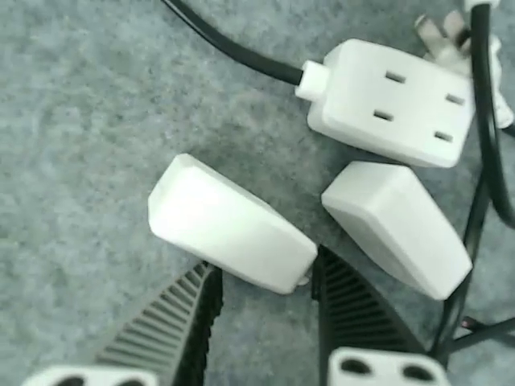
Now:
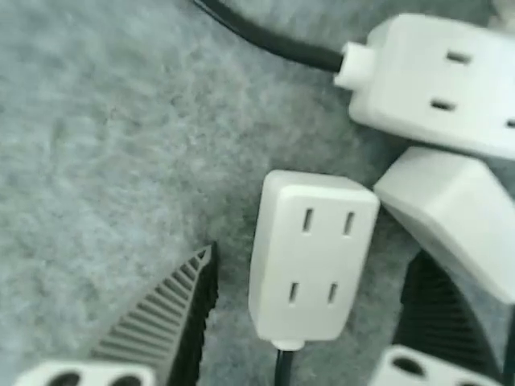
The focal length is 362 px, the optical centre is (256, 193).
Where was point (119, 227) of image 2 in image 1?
[94, 212]
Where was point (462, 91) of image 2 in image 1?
[398, 105]
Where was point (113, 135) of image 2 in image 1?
[97, 126]
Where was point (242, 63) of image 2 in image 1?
[217, 71]
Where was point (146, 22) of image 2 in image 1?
[135, 29]
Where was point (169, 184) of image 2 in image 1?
[145, 174]
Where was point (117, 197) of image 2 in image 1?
[95, 183]
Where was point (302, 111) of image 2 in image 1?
[267, 117]
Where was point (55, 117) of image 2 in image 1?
[44, 105]
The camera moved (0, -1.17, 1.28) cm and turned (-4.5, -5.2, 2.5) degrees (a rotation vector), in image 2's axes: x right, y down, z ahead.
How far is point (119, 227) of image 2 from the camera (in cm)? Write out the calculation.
Same point in image 1: (94, 212)
Lens distortion: small
Without the rotation = (94, 212) rotated by (4.5, 5.2, -2.5) degrees = (133, 189)
Disparity in y = 189 − 227 = -38 px
Pixels from centre = 189 − 193 = -4 px
Depth = (focal length × move down − pixels from centre × move ahead) / disparity = (362 × (-1.17) − (-4) × 1.28) / (-38) = (-423.54 − (-5.12)) / (-38) = -418.42 / (-38) = 11.0 cm
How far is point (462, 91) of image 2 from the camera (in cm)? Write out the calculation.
Same point in image 1: (398, 105)
Lens distortion: small
Without the rotation = (398, 105) rotated by (4.5, 5.2, -2.5) degrees = (436, 63)
Disparity in y = 63 − 91 = -28 px
Pixels from centre = 63 − 193 = -130 px
Depth = (focal length × move down − pixels from centre × move ahead) / disparity = (362 × (-1.17) − (-130) × 1.28) / (-28) = (-423.54 − (-166.4)) / (-28) = -257.14 / (-28) = 9.2 cm
